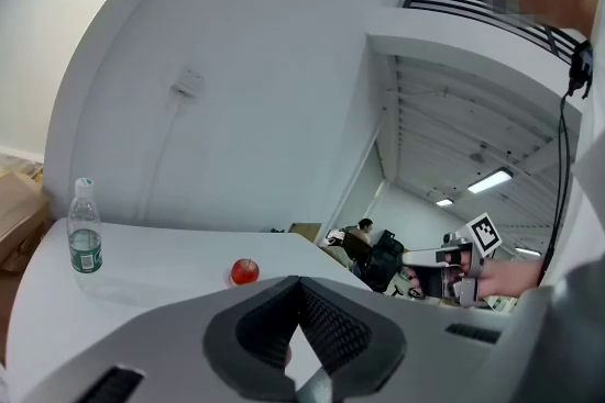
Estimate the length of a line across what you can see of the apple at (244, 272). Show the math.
Actual span ≈ 7.6 cm
Edges: (231, 272), (259, 272)
Span in the image = 259 - 231 = 28 px
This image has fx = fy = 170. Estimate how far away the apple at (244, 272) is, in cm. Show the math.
Depth = focal length · actual span / span in the image = 170 · 7.6 / 28 = 46.1 cm
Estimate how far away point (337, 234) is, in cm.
309.1
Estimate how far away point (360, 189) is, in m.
3.33
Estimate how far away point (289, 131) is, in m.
0.87
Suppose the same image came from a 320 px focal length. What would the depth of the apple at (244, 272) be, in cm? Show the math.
Depth = focal length · actual span / span in the image = 320 · 7.6 / 28 = 86.9 cm
